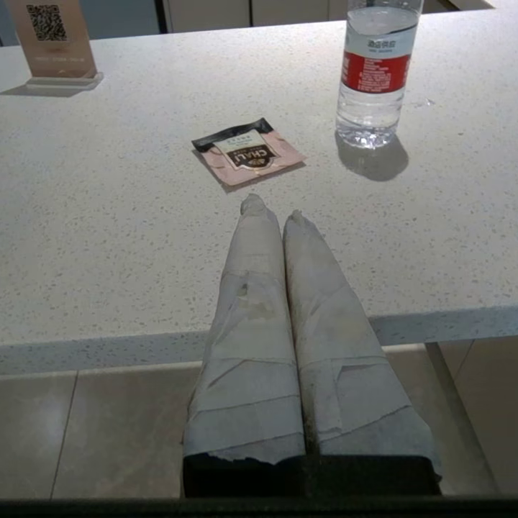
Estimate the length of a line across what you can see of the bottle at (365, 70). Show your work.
Physical size ≈ 5.9 cm
Edges: (342, 68), (405, 75)
Size in the image = √((405 − 342)² + (75 − 68)²) = 63 px
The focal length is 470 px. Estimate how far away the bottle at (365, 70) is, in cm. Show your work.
Depth = focal length × physical size ÷ size in the image = 470 × 5.9 ÷ 63 = 44.0 cm
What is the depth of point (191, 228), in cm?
40.8
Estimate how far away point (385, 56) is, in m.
0.42
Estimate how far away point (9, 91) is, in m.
0.63
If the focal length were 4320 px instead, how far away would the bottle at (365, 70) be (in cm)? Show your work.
Depth = focal length × physical size ÷ size in the image = 4320 × 5.9 ÷ 63 = 404.6 cm
